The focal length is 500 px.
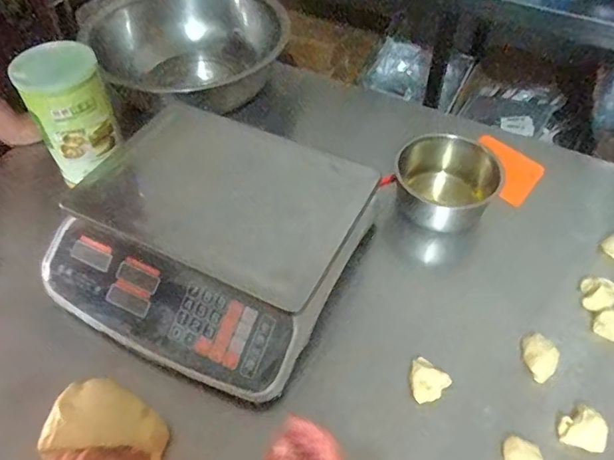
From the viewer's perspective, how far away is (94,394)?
51.7cm

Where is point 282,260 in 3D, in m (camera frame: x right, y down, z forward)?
(-0.027, 0.034, 0.556)

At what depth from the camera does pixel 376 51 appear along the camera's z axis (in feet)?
5.676

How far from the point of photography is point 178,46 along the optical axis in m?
0.953

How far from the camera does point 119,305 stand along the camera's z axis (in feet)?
1.925

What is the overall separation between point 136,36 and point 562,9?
1063 mm

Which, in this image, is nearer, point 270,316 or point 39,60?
point 270,316

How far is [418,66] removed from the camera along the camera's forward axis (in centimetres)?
174.6

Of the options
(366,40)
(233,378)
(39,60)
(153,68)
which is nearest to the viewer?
(233,378)

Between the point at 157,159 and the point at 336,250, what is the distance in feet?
0.896

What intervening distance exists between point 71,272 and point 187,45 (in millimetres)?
538

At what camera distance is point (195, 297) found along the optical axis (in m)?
0.568

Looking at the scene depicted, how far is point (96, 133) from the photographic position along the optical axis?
68.6 cm

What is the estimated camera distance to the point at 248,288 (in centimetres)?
55.7

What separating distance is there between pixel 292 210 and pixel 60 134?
1.119ft

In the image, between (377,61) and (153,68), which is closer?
(153,68)

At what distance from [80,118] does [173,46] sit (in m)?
0.355

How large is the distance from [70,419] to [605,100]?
1365 millimetres

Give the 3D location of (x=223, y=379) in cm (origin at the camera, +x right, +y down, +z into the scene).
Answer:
(-9.0, 16.1, 54.3)

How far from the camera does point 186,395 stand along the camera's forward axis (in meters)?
0.563

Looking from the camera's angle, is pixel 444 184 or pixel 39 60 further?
pixel 444 184

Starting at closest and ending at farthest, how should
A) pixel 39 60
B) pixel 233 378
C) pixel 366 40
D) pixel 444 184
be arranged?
pixel 233 378 < pixel 39 60 < pixel 444 184 < pixel 366 40

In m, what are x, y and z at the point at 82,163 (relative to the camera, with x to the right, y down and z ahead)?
(-0.318, -0.094, 0.713)
